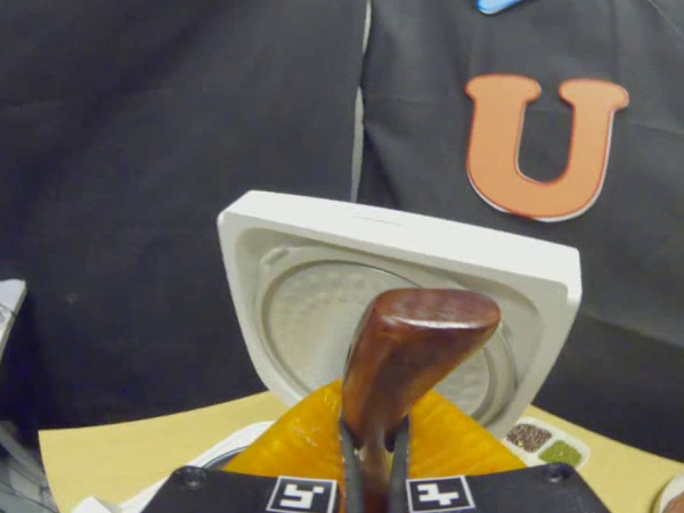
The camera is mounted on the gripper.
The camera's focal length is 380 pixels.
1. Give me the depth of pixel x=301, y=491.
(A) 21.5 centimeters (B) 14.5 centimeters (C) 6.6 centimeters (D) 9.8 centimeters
C
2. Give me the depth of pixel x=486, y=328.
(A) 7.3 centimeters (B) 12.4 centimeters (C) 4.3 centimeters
A
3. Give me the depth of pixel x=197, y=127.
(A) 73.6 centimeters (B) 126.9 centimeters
A
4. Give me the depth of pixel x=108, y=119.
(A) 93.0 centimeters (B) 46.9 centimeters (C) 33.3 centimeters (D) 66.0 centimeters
D
